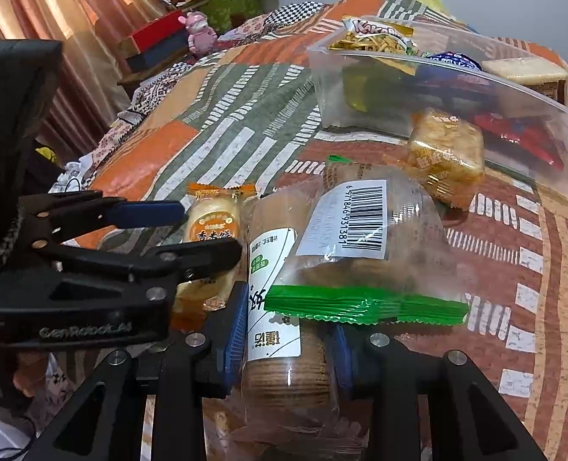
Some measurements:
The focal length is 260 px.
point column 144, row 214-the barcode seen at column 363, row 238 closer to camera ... The barcode seen at column 363, row 238.
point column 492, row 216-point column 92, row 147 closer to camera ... Point column 492, row 216.
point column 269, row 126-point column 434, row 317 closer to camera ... Point column 434, row 317.
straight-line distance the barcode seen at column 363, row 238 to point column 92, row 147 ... 182 cm.
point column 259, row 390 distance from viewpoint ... 8 cm.
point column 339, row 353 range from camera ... 7 cm.
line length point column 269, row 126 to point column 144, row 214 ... 14 cm.
